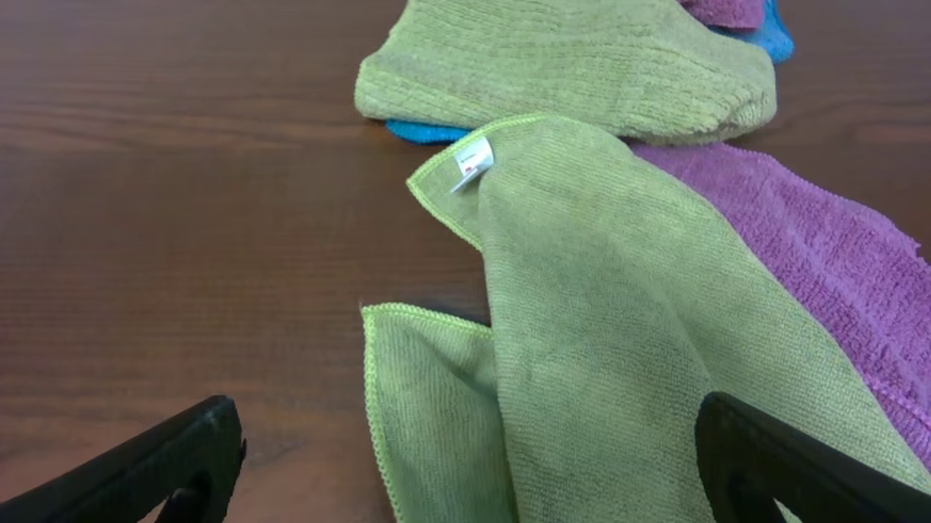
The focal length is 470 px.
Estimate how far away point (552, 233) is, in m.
0.224
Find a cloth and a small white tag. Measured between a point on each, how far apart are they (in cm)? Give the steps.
Cloth: at (613, 63), depth ≈ 25.7 cm
Small white tag: at (476, 157), depth ≈ 25.5 cm
Difference in the image plane ≈ 9.1 cm
Depth difference = 25.7 - 25.5 = 0.2 cm
Total distance = √(difference in the image plane² + depth difference²) = √(9.1² + 0.2²) = 9.1 cm
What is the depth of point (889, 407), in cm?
17.7
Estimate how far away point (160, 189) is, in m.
0.272
